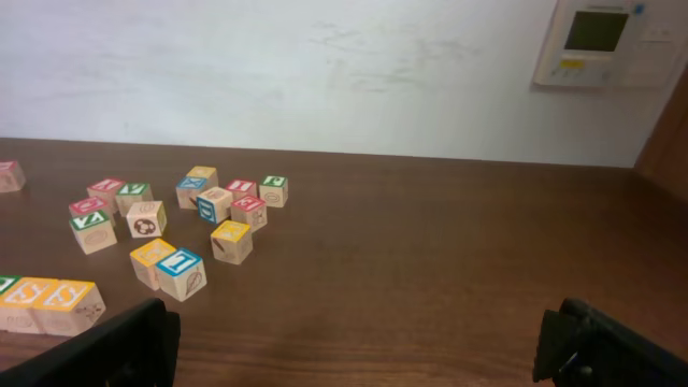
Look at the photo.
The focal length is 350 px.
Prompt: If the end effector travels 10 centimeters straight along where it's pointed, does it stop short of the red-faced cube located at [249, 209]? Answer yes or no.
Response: Yes

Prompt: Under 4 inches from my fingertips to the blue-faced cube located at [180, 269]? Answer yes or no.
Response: No

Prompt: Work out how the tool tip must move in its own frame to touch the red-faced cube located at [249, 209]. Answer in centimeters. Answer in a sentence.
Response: Using the gripper's own axes, the move from the fingertips to the red-faced cube located at [249, 209] is 10.5 centimeters to the left, 10.9 centimeters down and 27.8 centimeters forward.

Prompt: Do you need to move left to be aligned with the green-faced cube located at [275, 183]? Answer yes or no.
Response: Yes

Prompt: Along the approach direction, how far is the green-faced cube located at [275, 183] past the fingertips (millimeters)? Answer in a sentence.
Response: The axial distance from the jaws to the green-faced cube located at [275, 183] is 343 millimeters.

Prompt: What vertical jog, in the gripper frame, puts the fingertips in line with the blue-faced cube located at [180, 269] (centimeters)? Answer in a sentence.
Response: For the arm to point straight at the blue-faced cube located at [180, 269], its up/down shift in the end effector's frame is 11.7 centimeters down.

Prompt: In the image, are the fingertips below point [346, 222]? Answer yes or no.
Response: Yes.

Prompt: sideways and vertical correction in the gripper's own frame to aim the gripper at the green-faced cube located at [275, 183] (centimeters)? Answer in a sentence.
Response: The in-plane displacement from the gripper axis to the green-faced cube located at [275, 183] amounts to 8.6 centimeters to the left and 10.5 centimeters down.

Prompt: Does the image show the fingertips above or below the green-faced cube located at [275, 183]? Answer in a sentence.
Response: In the image, the fingertips are below the green-faced cube located at [275, 183].

